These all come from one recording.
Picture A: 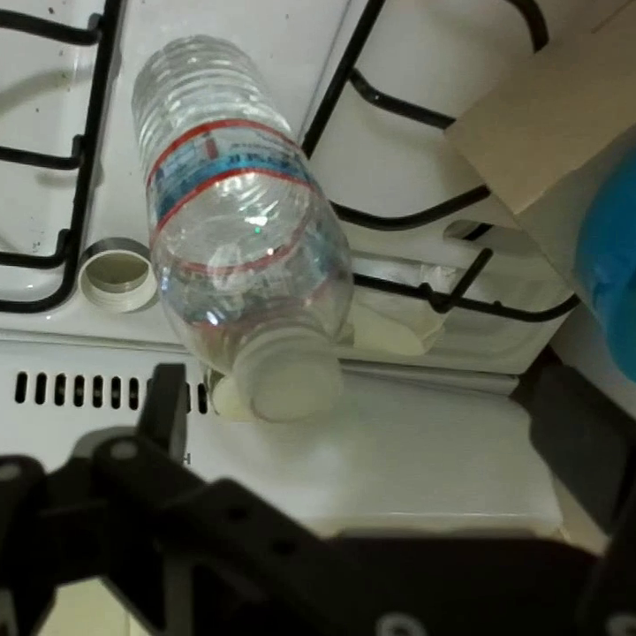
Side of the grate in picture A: left.
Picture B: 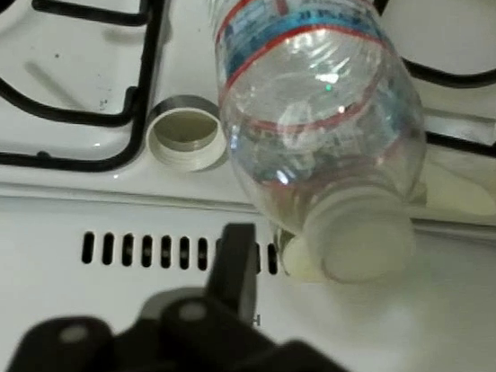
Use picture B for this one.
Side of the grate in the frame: left.
